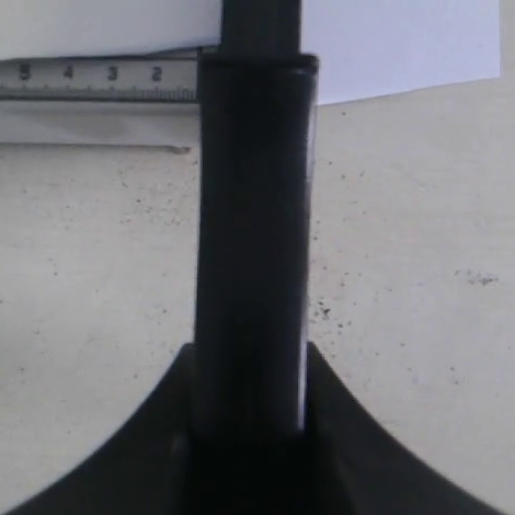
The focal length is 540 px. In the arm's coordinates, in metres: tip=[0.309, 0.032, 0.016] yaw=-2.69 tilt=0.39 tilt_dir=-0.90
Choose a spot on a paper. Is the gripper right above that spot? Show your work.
Paper: pixel (376, 46)
Going straight down, the gripper lands at: (246, 384)
Offset right in the picture ~ 0.032 m
Offset up in the picture ~ 0.088 m
Picture right, in the arm's axes = (cos(yaw), sin(yaw)) = (cos(-2.69), sin(-2.69)) = (-0.900, -0.436)
Picture up, in the arm's axes = (-sin(yaw), cos(yaw)) = (0.436, -0.900)
Move = offset right * picture right + offset up * picture up = 0.032 * (-0.900, -0.436) + 0.088 * (0.436, -0.900) = (0.010, -0.093) m
Target = tip + move = (0.309, 0.032) + (0.010, -0.093) = (0.319, -0.061) m
Distance to move = sqrt(0.010**2 + (-0.093)**2) = 0.094 m
Lined up (within 0.02 m)? 0.094 >= 0.02, so no
